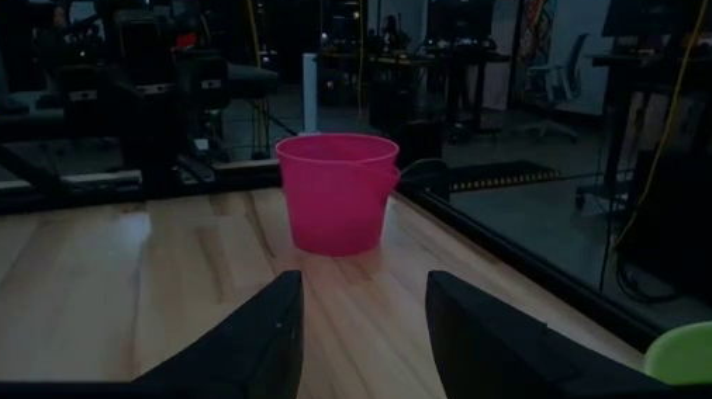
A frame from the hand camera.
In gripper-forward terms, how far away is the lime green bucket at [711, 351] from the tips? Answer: 7.2 cm
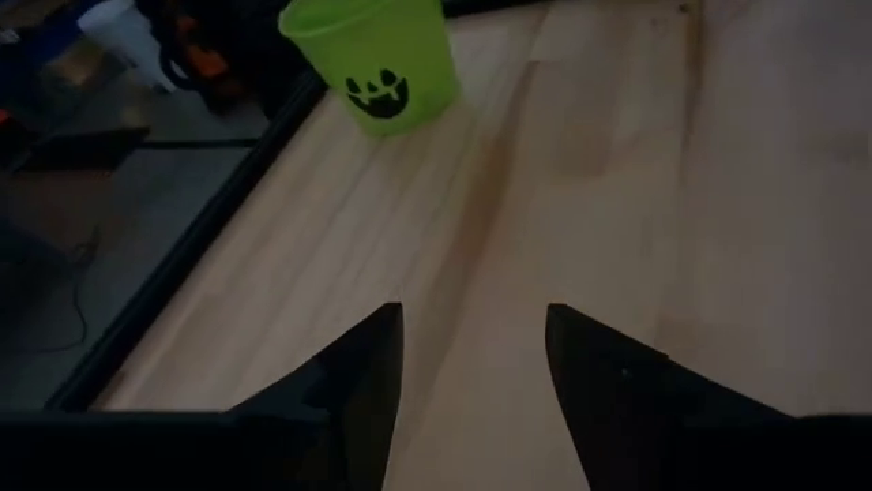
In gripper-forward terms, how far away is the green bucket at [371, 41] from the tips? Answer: 28.6 cm
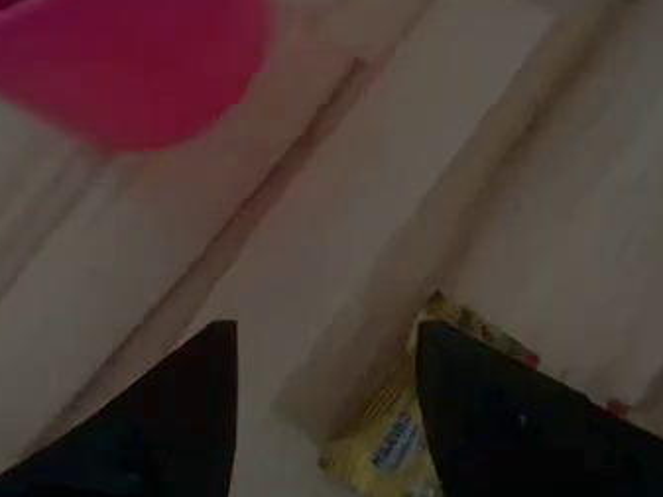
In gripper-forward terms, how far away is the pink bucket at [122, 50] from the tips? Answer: 9.7 cm
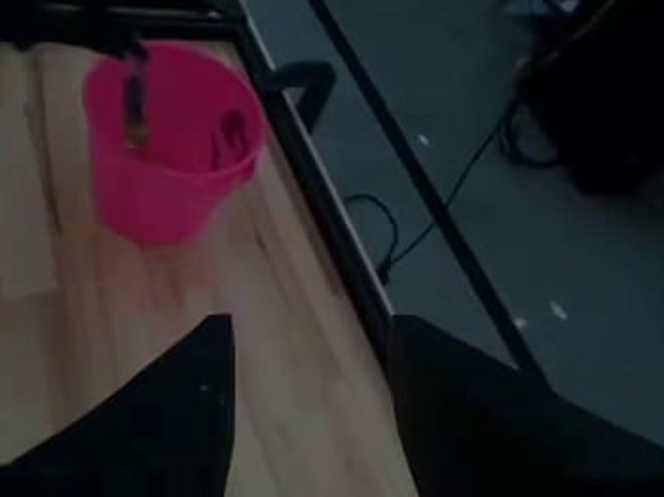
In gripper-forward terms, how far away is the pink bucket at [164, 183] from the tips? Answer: 33.7 cm
